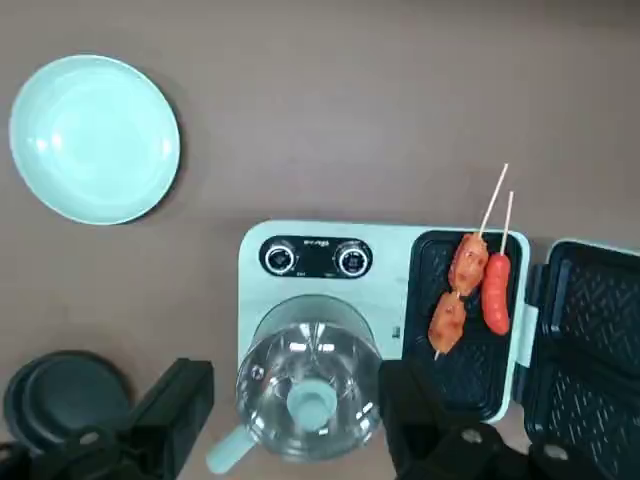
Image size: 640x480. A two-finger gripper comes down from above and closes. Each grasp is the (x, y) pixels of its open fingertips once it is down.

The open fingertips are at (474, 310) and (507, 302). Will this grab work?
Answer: Yes

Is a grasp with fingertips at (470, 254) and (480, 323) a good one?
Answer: No

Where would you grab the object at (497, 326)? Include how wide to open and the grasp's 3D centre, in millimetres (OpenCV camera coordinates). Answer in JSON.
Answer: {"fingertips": [[441, 278], [508, 300]], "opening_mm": 90, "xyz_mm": [186, 55, 471]}

